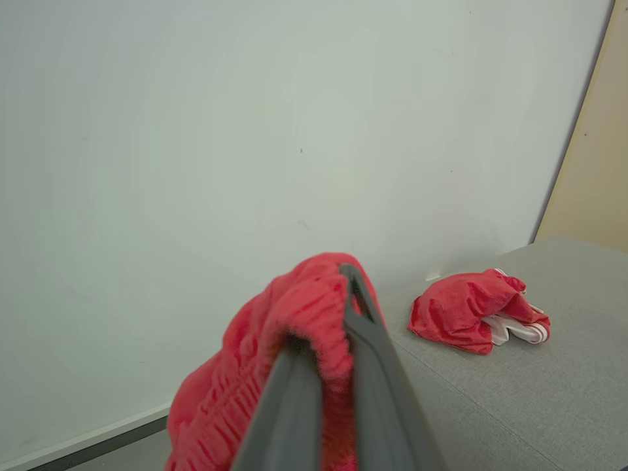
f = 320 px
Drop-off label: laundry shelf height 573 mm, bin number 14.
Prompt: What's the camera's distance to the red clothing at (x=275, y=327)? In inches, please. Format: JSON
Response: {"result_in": 3.1}

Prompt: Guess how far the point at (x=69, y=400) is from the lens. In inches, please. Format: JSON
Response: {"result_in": 22.0}

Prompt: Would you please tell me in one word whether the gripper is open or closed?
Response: Closed

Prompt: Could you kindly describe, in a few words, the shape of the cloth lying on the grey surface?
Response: An irregular, crumpled heap

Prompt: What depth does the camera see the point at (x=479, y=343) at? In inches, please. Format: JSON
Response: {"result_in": 18.7}

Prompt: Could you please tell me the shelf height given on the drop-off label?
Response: 573 mm

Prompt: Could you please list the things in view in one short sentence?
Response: A gripper holding red fabric, a red and white cloth bundle, a grey surface, a pale wall and a beige panel are in view.

